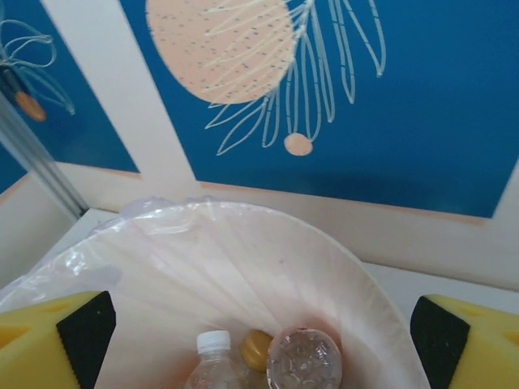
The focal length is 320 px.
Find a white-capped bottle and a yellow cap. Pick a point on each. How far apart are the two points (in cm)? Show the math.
White-capped bottle: at (215, 356), depth ≈ 29.8 cm
Yellow cap: at (258, 347), depth ≈ 32.2 cm
Offset in the image plane ≈ 4.0 cm
Depth offset = 32.2 - 29.8 = 2.4 cm
Total distance = sqrt(offset in the image plane^2 + depth offset^2) = sqrt(4.0^2 + 2.4^2) = 4.7 cm
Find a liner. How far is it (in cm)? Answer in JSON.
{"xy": [202, 267], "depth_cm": 27.8}
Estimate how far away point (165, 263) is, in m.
0.270
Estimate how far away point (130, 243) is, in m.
0.249
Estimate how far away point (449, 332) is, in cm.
7.7
